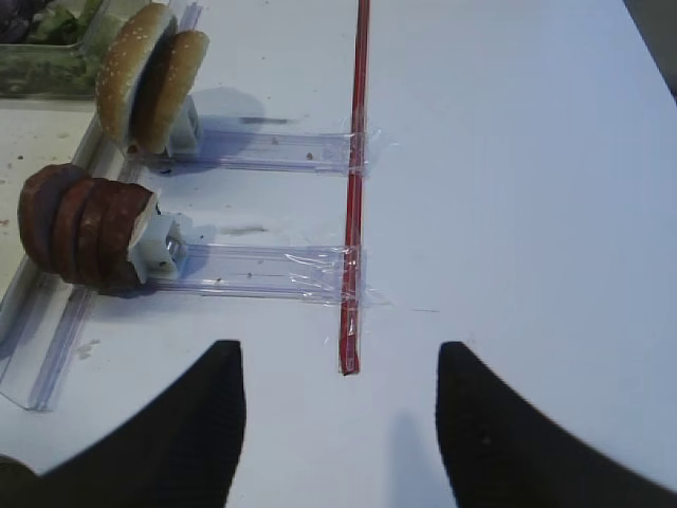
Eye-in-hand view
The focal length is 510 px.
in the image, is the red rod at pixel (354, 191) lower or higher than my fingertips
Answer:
higher
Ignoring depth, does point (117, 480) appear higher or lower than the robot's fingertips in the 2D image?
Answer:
lower
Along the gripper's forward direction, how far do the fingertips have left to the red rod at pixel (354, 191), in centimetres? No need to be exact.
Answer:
25
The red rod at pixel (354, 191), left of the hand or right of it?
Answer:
right
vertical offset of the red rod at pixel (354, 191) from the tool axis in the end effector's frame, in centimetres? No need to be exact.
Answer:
down by 3
